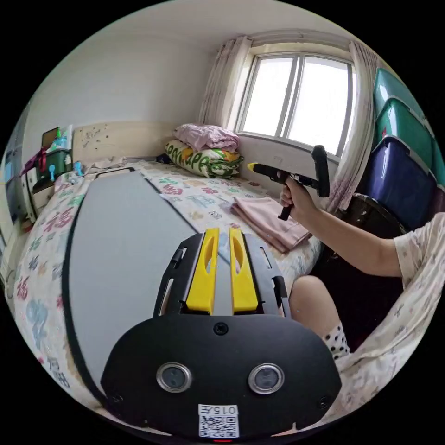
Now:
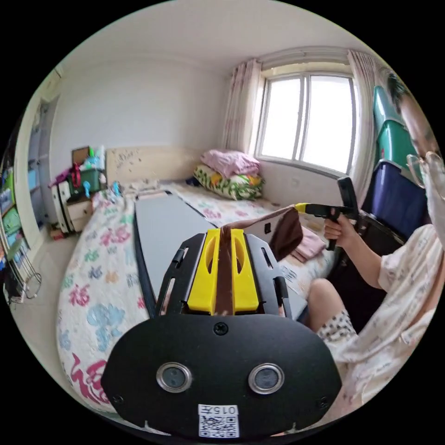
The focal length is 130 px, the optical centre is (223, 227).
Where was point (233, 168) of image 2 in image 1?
[206, 141]
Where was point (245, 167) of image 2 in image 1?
[220, 140]
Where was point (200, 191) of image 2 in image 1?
[169, 168]
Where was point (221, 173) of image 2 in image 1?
[192, 146]
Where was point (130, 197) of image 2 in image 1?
[90, 177]
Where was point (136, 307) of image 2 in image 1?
[55, 304]
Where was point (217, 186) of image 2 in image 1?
[187, 161]
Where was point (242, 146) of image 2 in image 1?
[220, 121]
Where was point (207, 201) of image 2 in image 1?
[173, 177]
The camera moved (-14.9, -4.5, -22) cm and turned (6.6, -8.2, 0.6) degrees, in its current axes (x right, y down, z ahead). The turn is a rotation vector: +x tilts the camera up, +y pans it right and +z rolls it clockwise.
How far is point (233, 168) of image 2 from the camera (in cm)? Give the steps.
Match in image 1: (206, 141)
Lens distortion: too large to triangulate
Depth: about 164.5 cm
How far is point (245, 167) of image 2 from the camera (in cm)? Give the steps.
Match in image 1: (220, 140)
Lens distortion: too large to triangulate
Depth: about 169.9 cm
